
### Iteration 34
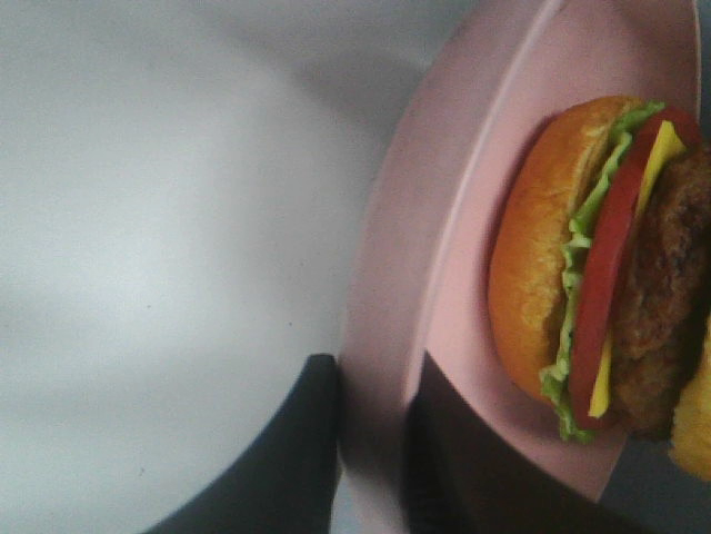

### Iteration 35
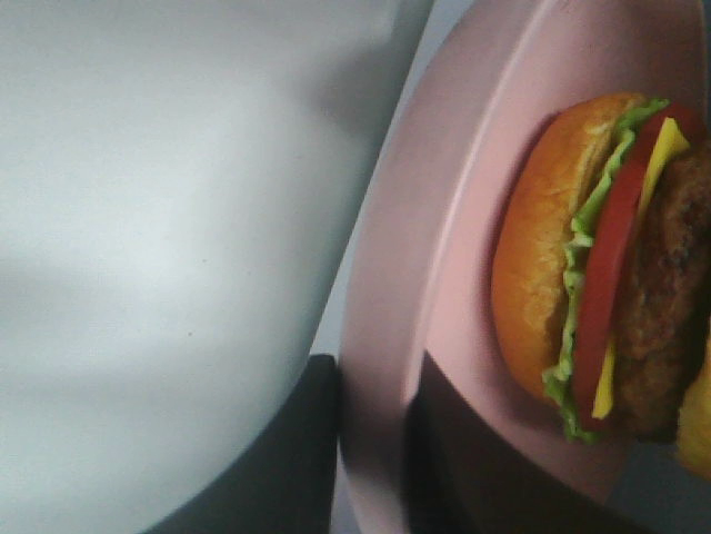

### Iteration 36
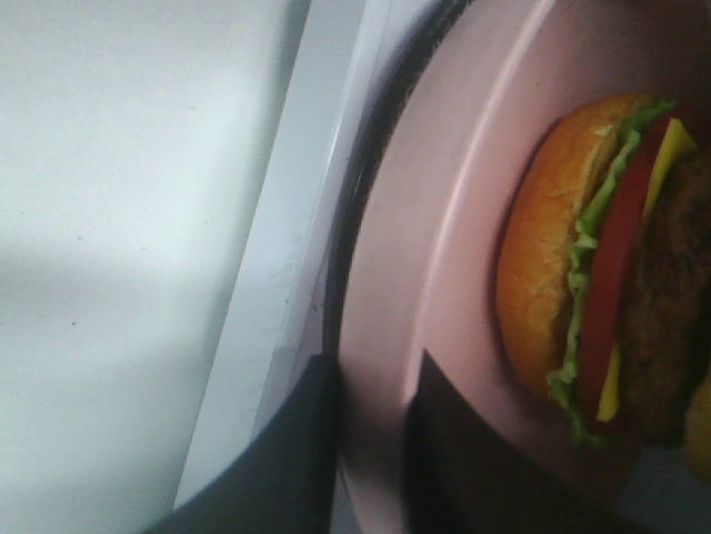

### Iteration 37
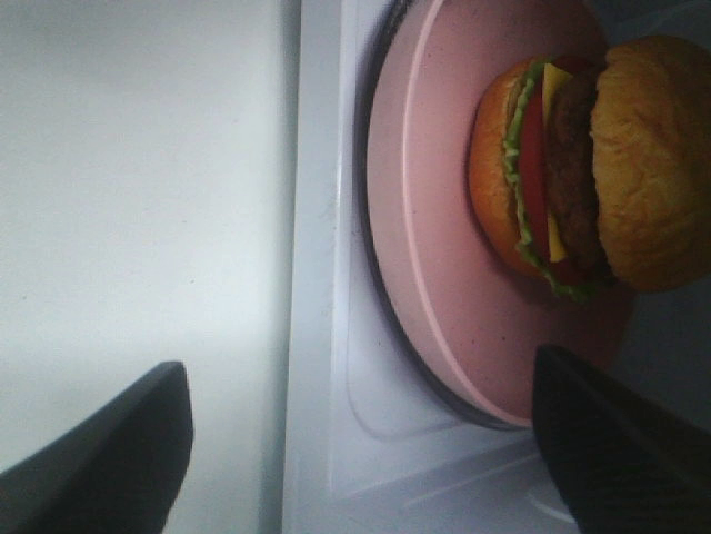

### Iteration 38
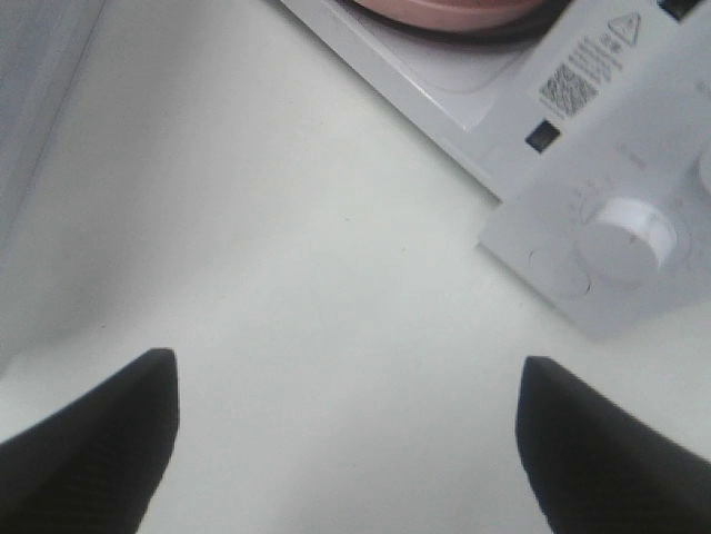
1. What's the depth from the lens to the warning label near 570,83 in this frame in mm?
225 millimetres
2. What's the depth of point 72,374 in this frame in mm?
287 millimetres
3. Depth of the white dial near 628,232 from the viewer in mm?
242 millimetres
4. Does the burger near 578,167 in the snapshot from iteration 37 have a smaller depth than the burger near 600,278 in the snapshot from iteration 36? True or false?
false
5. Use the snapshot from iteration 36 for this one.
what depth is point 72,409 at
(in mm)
152 millimetres
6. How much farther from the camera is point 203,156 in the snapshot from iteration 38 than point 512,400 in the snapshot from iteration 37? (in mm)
106 millimetres
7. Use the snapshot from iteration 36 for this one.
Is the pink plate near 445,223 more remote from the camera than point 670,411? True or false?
false
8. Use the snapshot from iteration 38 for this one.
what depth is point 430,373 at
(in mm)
314 millimetres
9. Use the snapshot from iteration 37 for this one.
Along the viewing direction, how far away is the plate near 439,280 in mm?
231 millimetres
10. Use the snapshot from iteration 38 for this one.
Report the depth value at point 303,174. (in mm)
348 millimetres
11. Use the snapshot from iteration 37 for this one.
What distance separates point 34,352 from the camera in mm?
181 millimetres
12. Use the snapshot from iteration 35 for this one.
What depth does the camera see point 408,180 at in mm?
90 millimetres
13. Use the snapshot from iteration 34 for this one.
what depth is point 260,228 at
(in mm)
207 millimetres
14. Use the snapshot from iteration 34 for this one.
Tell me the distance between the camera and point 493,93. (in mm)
82 millimetres
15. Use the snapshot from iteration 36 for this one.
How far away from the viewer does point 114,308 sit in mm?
156 millimetres
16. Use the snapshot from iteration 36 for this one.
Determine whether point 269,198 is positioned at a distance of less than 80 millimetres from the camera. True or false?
false
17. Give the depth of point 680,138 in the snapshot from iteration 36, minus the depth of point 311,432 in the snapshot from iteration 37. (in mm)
-65 millimetres
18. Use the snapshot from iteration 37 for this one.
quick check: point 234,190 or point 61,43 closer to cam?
point 61,43
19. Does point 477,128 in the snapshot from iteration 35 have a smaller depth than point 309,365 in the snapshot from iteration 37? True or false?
true
